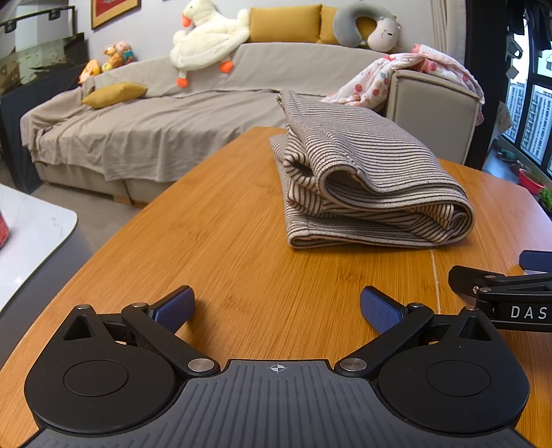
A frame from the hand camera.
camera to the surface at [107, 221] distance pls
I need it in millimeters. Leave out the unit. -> 1070
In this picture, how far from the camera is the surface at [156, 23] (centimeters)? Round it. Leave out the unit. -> 129
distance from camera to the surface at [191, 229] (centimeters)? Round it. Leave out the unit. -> 21
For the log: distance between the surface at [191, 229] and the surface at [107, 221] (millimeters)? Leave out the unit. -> 1142
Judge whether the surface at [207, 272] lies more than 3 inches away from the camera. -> yes
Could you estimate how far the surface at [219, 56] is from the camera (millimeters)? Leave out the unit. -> 1131
